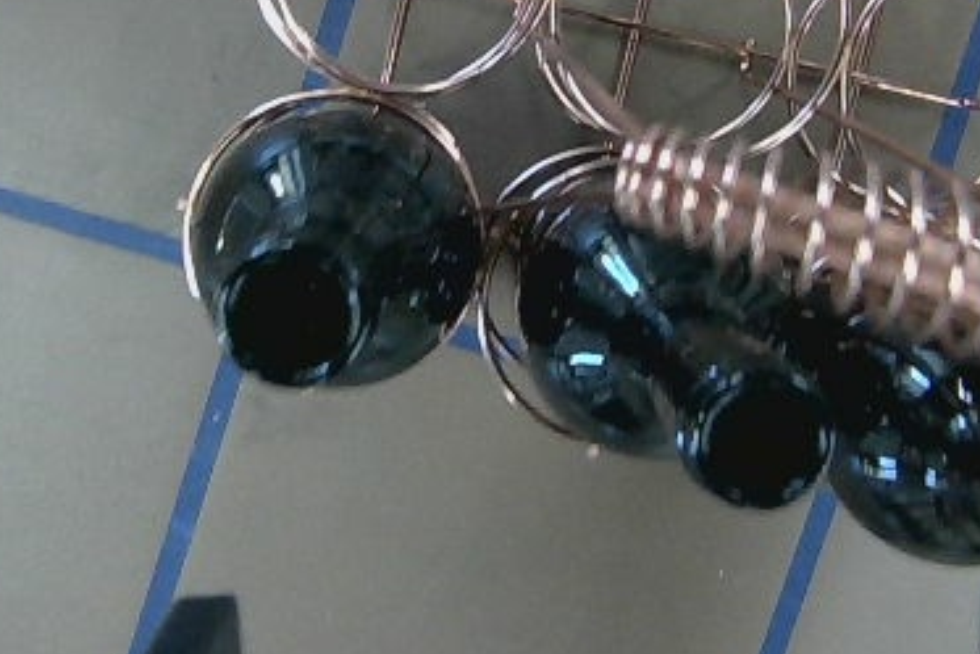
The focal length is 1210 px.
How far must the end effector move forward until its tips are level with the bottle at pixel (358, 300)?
6.3 cm
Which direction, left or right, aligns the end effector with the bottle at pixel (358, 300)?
Left
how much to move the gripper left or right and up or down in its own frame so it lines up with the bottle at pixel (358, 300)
4.0 cm left; 3.0 cm up
